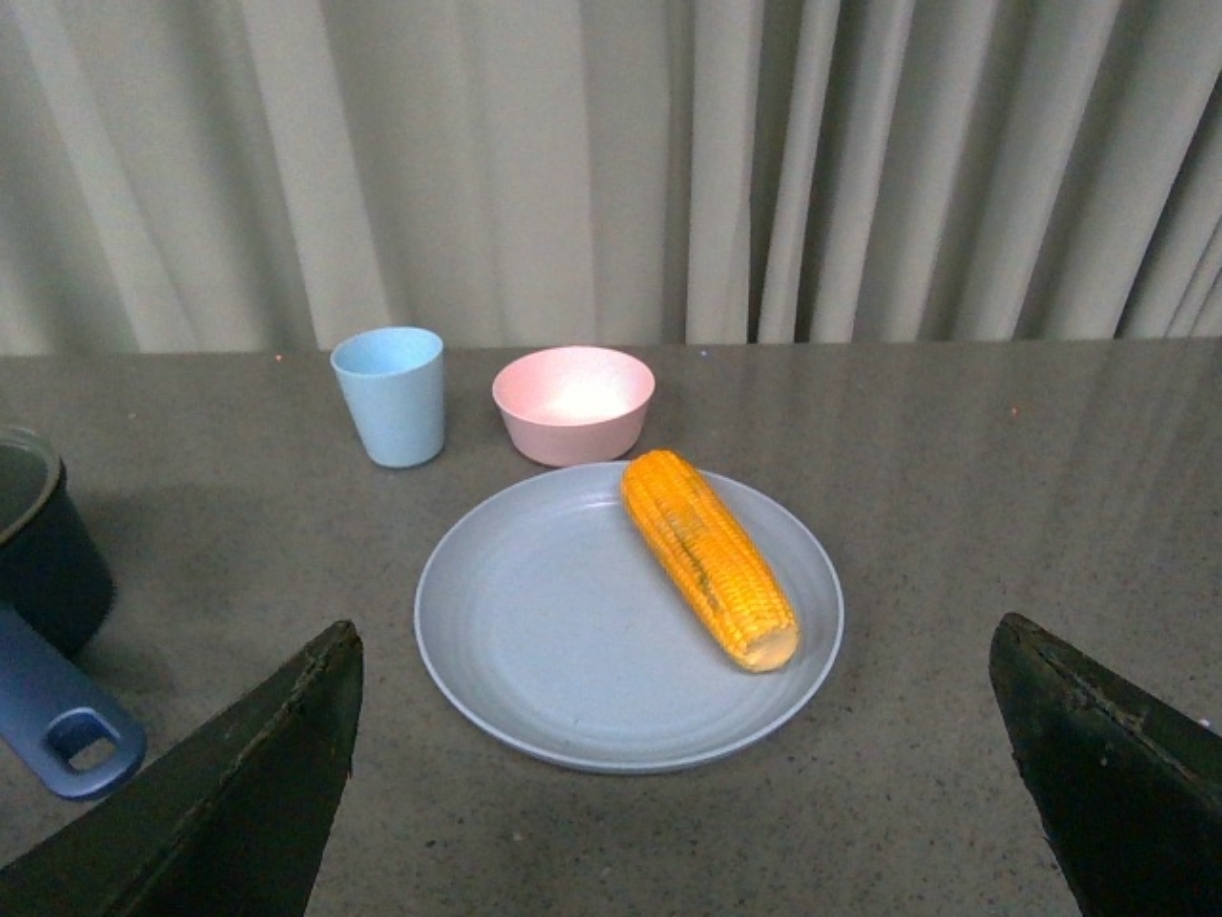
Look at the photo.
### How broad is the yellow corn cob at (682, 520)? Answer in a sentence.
The real width of the yellow corn cob at (682, 520) is roughly 4.6 centimeters.

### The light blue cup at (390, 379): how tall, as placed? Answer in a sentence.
As it sits, the light blue cup at (390, 379) is 8.4 centimeters tall.

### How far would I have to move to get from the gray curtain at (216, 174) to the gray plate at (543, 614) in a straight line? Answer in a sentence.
distance from the gray curtain at (216, 174) to the gray plate at (543, 614) is roughly 50.0 centimeters

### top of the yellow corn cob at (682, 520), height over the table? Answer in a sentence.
The top of the yellow corn cob at (682, 520) is 5.4 centimeters above the table.

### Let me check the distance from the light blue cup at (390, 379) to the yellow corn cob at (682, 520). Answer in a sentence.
As the crow flies, the light blue cup at (390, 379) to the yellow corn cob at (682, 520) is 21.9 centimeters.

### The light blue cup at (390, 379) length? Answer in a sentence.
A ruler laid along the light blue cup at (390, 379) would read about 10.3 centimeters.

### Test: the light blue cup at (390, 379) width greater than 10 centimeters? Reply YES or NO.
NO

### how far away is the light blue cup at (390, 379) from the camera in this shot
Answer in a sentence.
Measured from the camera, the light blue cup at (390, 379) is 49.9 centimeters away.

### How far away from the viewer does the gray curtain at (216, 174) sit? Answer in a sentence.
The gray curtain at (216, 174) has a depth from the camera of 64.5 centimeters.

